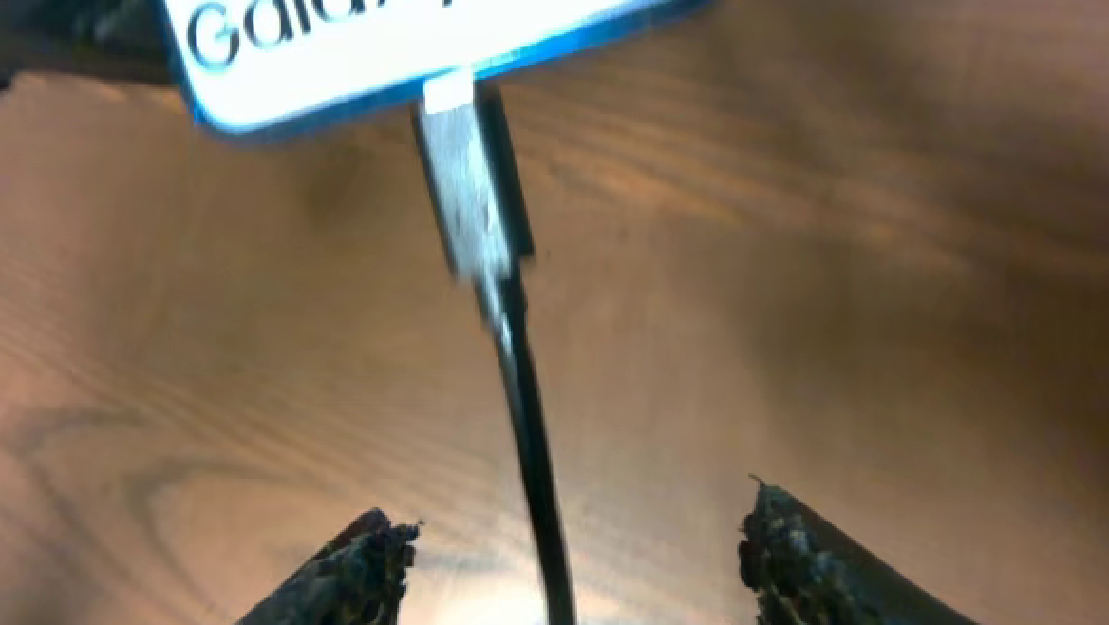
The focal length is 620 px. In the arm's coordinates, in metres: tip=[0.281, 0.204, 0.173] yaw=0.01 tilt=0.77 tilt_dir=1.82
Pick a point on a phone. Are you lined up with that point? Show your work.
Phone: at (299, 59)
Going straight down, the gripper lands at: (646, 541)
Offset right in the image ≈ -0.021 m
Offset up in the image ≈ 0.058 m
Image right, in the arm's axes = (cos(yaw), sin(yaw)) = (cos(0.01), sin(0.01)) = (1.000, 0.010)
Image up, in the arm's axes = (-sin(yaw), cos(yaw)) = (-0.010, 1.000)
Move = offset right × image right + offset up × image up = -0.021 × (1.000, 0.010) + 0.058 × (-0.010, 1.000) = (-0.022, 0.058) m
Target = tip + move = (0.281, 0.204) + (-0.022, 0.058) = (0.259, 0.262) m
Length of the move = √((-0.022)² + 0.058²) = 0.062 m
Lined up (within 0.02 m)? 0.062 ≥ 0.02, so no
